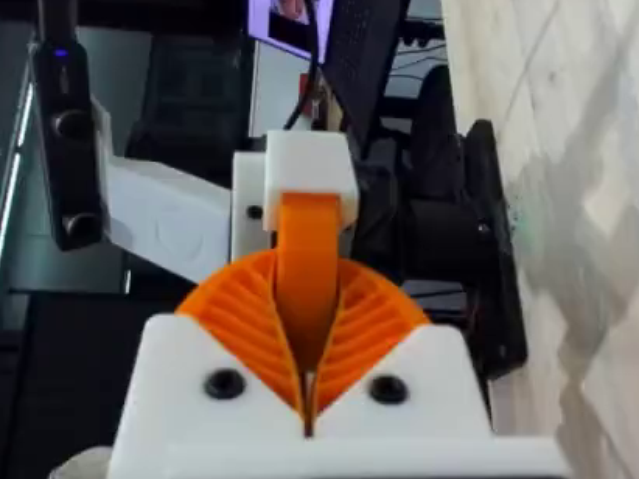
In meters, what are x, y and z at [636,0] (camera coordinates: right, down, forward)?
(0.160, -0.121, 0.292)

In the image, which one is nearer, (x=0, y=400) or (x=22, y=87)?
(x=0, y=400)

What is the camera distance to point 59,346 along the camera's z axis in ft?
5.815

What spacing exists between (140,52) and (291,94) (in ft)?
3.502

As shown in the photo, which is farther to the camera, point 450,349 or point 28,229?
point 28,229

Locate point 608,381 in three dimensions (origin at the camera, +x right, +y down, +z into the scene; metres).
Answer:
(0.147, 0.073, 0.300)

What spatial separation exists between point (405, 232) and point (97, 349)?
1.620m

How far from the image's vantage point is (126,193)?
309 millimetres

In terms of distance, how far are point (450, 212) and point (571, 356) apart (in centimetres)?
13.8

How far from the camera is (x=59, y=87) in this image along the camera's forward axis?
0.282 metres

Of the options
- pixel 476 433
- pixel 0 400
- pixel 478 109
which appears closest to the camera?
pixel 476 433

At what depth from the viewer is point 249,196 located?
25.0cm

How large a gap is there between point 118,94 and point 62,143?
289.8 centimetres

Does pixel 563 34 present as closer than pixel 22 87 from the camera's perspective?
Yes

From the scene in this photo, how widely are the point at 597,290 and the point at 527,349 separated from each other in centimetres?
8.7

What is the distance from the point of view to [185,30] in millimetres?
2849

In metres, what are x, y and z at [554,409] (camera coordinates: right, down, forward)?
(0.141, 0.102, 0.351)

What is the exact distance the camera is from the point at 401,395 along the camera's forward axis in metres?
0.114

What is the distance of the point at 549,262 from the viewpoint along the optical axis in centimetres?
36.4

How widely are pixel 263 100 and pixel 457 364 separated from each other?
7.836 feet

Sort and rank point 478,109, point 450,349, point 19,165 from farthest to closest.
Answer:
point 19,165
point 478,109
point 450,349

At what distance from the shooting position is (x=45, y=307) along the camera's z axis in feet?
5.951

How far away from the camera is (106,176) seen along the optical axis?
30.9 cm
